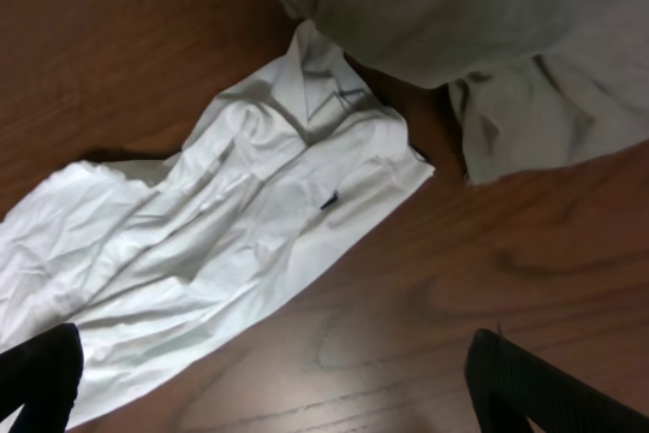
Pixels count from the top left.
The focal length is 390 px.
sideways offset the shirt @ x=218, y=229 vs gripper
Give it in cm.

5 cm to the left

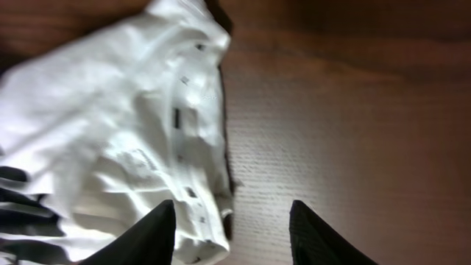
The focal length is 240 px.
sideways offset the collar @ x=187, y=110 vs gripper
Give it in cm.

3 cm to the left

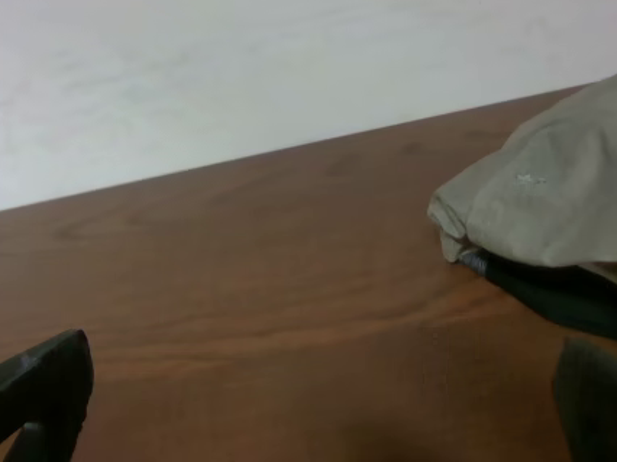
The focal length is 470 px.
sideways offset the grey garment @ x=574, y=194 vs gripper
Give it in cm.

13 cm to the right

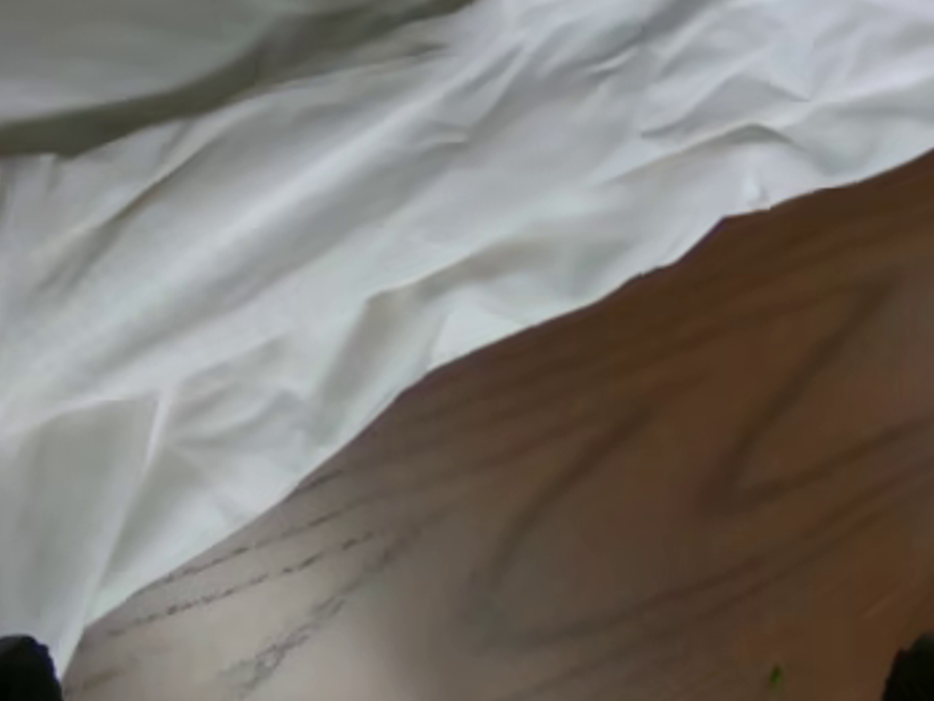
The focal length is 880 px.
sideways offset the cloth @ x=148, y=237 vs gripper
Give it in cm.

7 cm to the left

